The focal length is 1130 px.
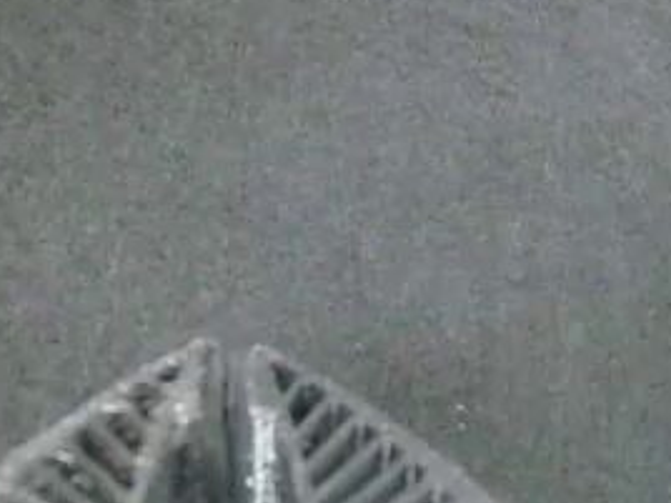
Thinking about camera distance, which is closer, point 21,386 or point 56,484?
point 56,484

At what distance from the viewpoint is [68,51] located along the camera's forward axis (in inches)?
7.35

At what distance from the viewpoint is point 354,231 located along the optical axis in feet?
0.62

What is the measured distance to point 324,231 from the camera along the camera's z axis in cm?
18.8

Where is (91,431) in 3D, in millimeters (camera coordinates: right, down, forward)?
(-25, 19, 118)

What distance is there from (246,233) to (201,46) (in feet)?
0.11

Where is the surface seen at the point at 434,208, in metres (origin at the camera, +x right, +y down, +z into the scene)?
(0.017, -0.007, 0.196)

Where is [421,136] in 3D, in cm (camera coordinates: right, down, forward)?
(1.5, -2.0, 20.0)

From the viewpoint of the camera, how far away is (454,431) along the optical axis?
0.600ft

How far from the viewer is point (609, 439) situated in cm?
19.0

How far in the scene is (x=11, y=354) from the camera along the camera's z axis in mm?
167

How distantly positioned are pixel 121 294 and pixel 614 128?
0.319 feet

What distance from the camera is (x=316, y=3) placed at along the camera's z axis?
20.3 centimetres

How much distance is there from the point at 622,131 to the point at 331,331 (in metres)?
0.07

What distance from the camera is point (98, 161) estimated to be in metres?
0.18

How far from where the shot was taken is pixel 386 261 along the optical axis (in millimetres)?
190

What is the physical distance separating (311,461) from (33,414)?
6.3 cm

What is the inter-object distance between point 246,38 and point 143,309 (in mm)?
53
